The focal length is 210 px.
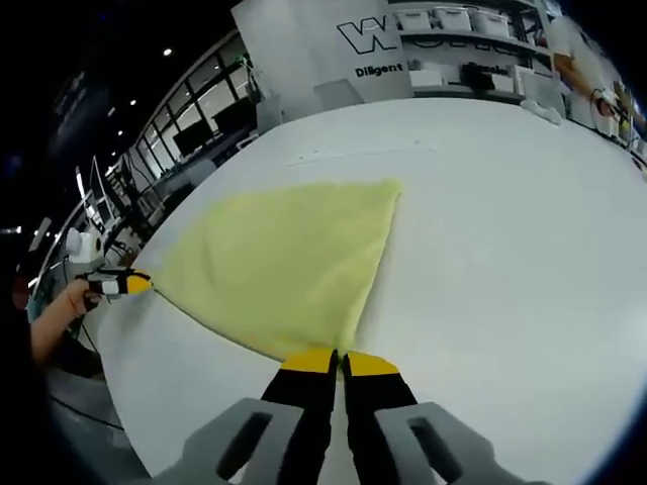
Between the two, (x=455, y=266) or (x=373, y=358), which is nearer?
(x=373, y=358)

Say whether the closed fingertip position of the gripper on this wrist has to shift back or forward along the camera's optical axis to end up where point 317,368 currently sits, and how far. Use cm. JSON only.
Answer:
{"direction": "back", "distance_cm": 4.2}

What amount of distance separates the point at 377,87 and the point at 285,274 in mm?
2532

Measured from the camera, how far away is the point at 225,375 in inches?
5.36

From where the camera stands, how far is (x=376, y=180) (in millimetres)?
261

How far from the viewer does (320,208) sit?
9.32 inches

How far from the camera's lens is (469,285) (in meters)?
0.131

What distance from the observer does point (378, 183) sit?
24.8 centimetres

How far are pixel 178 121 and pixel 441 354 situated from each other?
537.3 cm

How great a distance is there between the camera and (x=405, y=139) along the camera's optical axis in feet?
1.106

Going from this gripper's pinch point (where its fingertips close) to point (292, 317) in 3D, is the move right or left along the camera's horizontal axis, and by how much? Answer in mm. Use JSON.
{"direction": "left", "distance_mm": 42}

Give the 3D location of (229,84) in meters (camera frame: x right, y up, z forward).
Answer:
(-1.732, 2.781, 2.344)

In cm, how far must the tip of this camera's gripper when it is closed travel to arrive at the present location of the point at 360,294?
3.2

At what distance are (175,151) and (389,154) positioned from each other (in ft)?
18.239

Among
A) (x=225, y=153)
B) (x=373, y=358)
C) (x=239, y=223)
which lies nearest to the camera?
(x=373, y=358)

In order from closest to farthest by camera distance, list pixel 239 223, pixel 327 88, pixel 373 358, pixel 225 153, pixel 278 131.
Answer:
1. pixel 373 358
2. pixel 239 223
3. pixel 278 131
4. pixel 327 88
5. pixel 225 153

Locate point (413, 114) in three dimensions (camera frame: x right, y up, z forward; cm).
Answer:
(21.4, 37.9, 46.4)

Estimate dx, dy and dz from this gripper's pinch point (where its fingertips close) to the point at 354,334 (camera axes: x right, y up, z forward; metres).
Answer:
(0.001, 0.003, 0.001)

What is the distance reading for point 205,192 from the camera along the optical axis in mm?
516

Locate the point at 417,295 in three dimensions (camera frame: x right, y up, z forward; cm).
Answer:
(5.8, -3.0, 14.2)

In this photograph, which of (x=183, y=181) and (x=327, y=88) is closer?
(x=327, y=88)

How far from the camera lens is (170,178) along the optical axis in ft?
6.536

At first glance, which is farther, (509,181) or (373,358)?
(509,181)

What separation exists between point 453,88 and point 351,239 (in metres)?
1.924

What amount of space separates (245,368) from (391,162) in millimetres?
309

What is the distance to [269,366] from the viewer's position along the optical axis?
0.135 m

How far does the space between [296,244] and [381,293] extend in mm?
96
